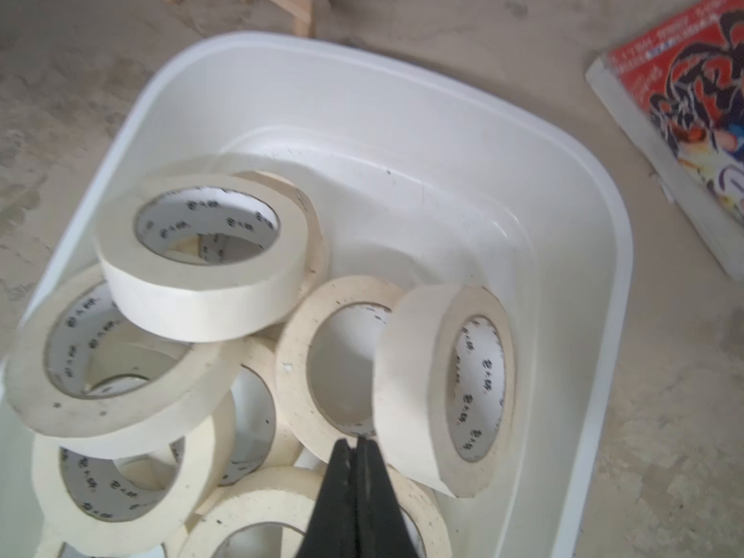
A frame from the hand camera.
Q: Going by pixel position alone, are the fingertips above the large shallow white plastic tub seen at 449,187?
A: no
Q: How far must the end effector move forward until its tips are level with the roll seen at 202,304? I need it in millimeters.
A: approximately 78 mm
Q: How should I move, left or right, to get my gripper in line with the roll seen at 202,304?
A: left
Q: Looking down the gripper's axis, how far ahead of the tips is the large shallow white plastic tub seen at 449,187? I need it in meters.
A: approximately 0.227 m
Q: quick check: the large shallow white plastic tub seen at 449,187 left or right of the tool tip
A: right
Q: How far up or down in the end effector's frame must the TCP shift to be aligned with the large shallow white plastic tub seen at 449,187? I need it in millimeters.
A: up: 25 mm
